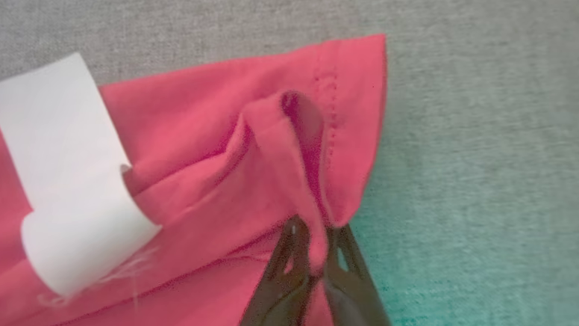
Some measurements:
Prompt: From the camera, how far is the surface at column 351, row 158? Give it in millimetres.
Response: 92

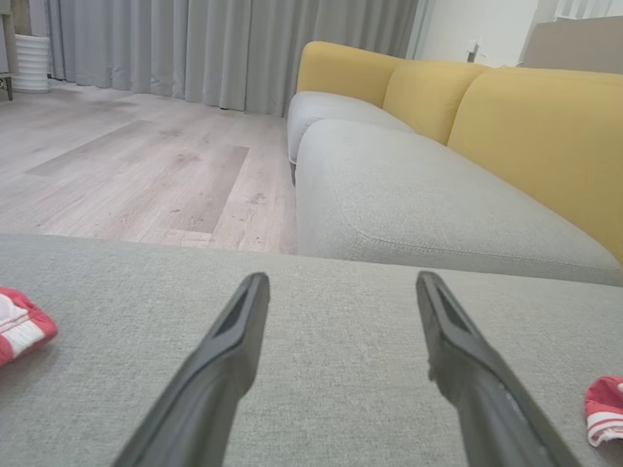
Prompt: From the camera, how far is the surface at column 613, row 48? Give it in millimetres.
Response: 1152

